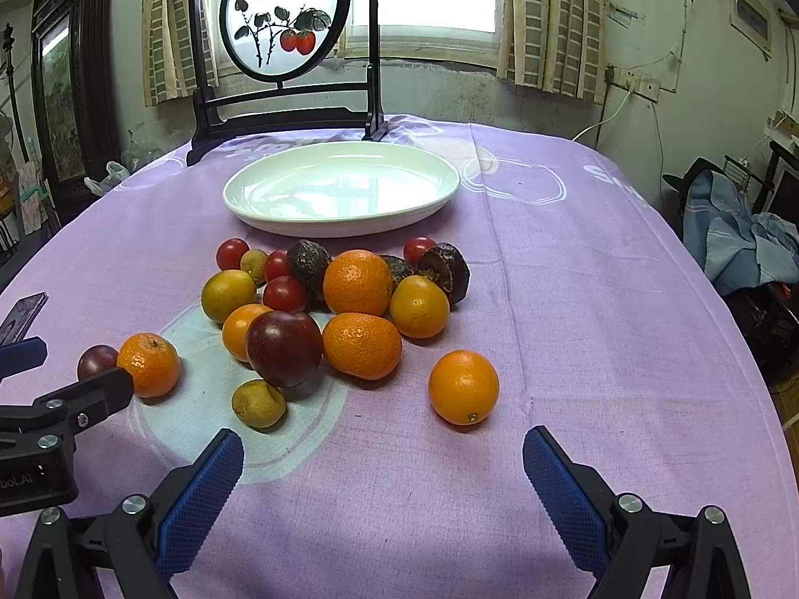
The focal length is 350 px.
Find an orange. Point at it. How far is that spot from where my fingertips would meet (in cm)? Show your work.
Where the fingertips would meet: pixel (387, 428), depth ≈ 12.9 cm
Orange: pixel (462, 385), depth ≈ 16.4 cm
Forward = object depth - fingertip depth = 16.4 - 12.9 = 3.5 cm
Right of the fingertips ≈ 3.6 cm
Down from the fingertips ≈ -1.1 cm
Total distance = √(forward² + right² + down²) = √(3.5² + 3.6² + (-1.1)²) = 5.1 cm
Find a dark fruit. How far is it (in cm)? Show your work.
Location: (284, 344)
Opposite edges: (284, 311), (284, 388)
Size in pixels = 388 - 311 = 77 px
Actual size ≈ 4.0 cm
Depth = focal length · actual size / size in pixels = 350 · 4.0 / 77 = 18.2 cm
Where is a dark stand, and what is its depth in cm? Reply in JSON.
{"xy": [212, 130], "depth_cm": 54.6}
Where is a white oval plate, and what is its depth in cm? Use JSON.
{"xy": [327, 188], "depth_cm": 37.8}
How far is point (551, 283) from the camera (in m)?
0.26
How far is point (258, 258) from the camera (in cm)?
25.5
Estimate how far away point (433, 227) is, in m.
0.32
